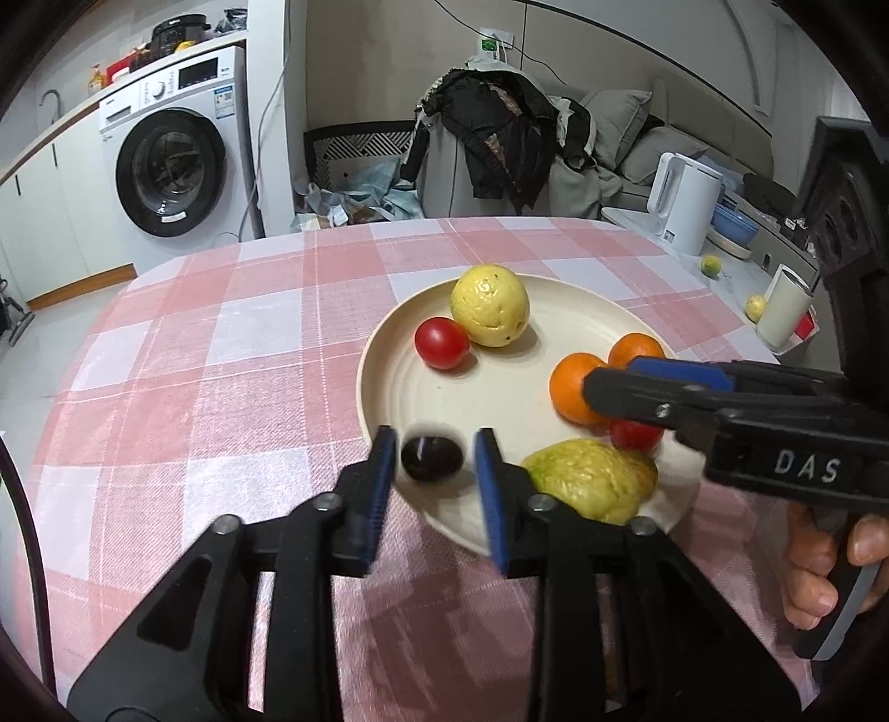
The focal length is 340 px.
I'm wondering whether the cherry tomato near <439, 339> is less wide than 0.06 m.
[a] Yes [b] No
a
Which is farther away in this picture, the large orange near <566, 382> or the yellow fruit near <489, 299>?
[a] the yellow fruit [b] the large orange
a
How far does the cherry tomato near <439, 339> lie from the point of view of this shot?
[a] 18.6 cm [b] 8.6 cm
a
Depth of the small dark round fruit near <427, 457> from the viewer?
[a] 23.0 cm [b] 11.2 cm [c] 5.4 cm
b
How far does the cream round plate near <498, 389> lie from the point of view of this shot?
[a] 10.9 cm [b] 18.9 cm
b
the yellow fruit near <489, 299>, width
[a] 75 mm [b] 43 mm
b
